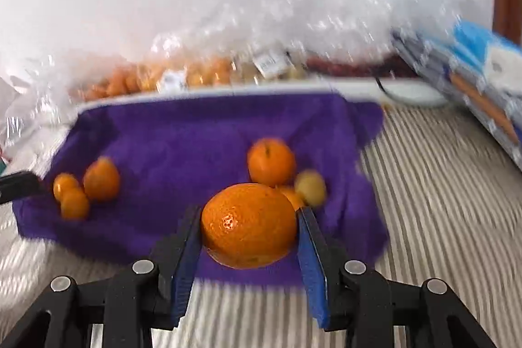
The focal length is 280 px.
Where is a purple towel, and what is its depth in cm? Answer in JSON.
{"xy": [176, 152], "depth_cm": 31.7}
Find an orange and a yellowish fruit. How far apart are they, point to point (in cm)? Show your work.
Orange: at (249, 222), depth ~ 10.1 cm
Yellowish fruit: at (310, 187), depth ~ 21.3 cm
Offset in the image plane ~ 4.8 cm
Depth offset = 21.3 - 10.1 = 11.2 cm
Straight-line distance = sqrt(offset in the image plane**2 + depth offset**2) = sqrt(4.8**2 + 11.2**2) = 12.2 cm
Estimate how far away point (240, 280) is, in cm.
18.0
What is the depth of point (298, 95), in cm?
31.4
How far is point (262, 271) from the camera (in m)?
0.172
